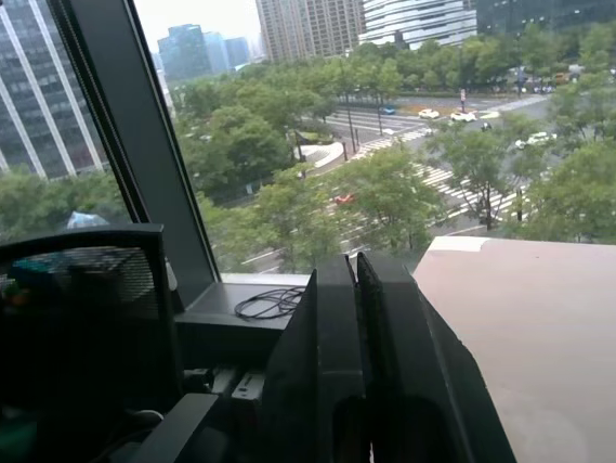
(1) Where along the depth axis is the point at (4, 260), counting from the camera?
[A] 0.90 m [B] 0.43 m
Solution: A
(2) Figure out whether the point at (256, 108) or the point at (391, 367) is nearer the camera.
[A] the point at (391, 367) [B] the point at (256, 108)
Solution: A
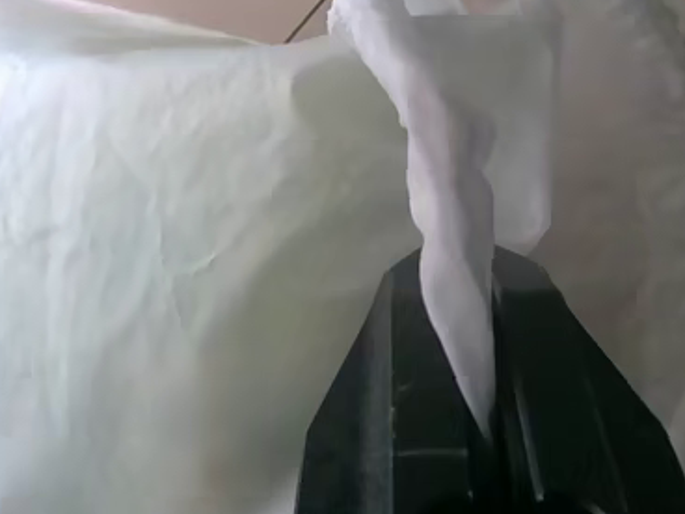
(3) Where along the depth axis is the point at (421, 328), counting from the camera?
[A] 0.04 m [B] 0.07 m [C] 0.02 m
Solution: B
